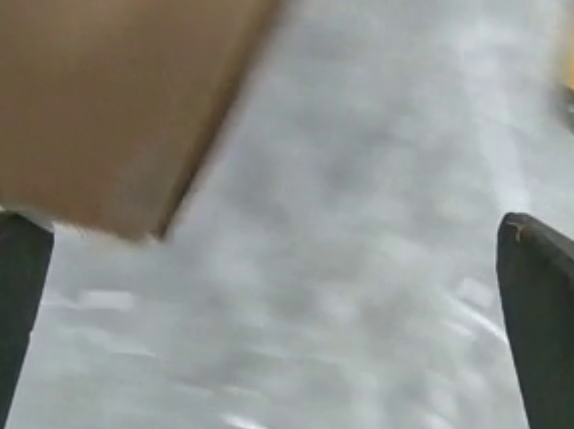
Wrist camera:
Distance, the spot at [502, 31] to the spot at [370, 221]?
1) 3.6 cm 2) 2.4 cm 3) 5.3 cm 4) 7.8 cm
4) 7.8 cm
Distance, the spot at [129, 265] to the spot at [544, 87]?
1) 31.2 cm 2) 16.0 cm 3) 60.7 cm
2) 16.0 cm
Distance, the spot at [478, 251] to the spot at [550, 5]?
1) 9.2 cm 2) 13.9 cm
1) 9.2 cm
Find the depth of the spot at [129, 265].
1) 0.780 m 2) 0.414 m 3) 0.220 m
3) 0.220 m
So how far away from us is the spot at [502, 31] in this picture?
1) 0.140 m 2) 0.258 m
2) 0.258 m
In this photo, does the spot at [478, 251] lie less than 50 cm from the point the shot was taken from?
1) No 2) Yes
2) Yes
